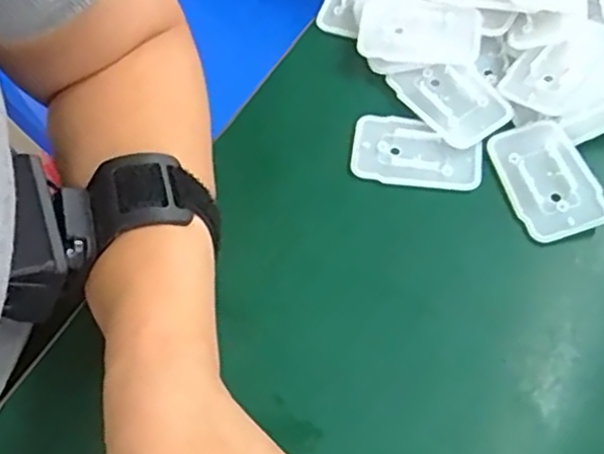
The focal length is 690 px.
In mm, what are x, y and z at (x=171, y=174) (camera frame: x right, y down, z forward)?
(-53, -21, 280)

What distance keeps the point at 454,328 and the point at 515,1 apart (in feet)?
0.650

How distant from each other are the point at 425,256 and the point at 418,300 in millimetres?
24

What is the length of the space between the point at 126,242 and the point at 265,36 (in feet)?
2.162

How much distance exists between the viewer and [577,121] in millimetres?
370

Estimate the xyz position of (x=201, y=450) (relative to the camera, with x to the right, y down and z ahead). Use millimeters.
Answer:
(-30, 67, 204)

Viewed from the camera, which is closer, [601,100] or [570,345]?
[570,345]

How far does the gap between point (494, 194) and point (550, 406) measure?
11.5cm

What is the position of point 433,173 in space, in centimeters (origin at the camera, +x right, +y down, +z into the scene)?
(7.0, -2.8, 36.6)

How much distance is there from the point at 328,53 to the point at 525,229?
0.157 m

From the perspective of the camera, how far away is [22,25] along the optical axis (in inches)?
9.94

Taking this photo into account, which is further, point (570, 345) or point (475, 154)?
point (475, 154)

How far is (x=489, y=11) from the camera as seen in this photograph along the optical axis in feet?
1.306

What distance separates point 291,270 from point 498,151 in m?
0.131

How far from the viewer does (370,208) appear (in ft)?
1.179

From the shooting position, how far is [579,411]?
30.1cm

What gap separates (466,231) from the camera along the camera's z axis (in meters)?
0.352

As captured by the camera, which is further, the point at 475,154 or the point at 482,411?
the point at 475,154

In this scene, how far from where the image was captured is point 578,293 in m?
0.328

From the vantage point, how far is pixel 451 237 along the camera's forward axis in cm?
35.1

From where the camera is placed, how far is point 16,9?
242mm
